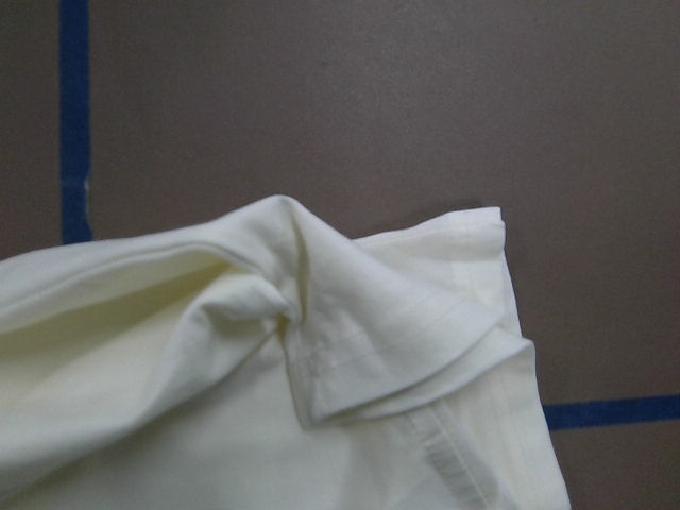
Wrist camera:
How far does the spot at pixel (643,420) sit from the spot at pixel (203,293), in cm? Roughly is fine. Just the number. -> 18
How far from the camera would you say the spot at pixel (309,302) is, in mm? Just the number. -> 162
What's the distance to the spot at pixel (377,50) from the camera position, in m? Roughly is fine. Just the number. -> 0.19
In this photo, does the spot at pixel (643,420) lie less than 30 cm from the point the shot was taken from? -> Yes.
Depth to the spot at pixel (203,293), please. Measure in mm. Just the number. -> 153
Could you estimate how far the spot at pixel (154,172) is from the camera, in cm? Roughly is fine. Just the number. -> 17
